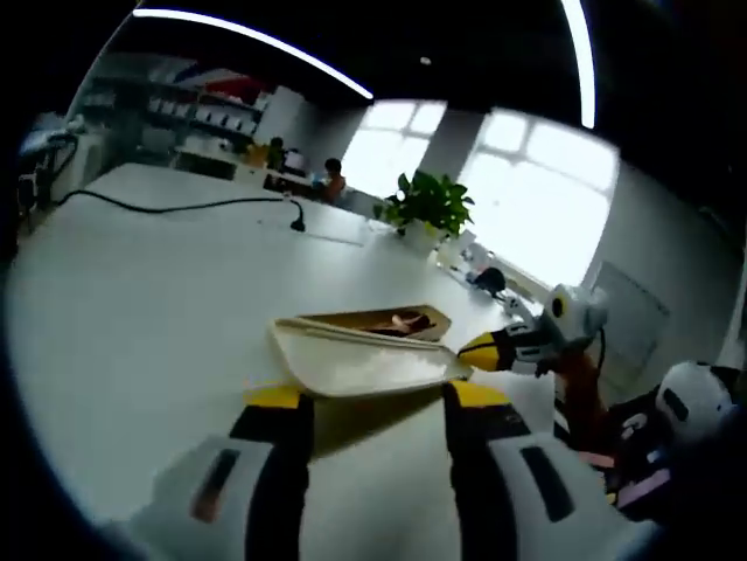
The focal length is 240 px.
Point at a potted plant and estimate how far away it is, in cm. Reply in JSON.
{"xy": [428, 210], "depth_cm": 100.4}
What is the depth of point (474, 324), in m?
0.452
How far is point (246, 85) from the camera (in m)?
2.910
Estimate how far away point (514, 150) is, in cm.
210.3
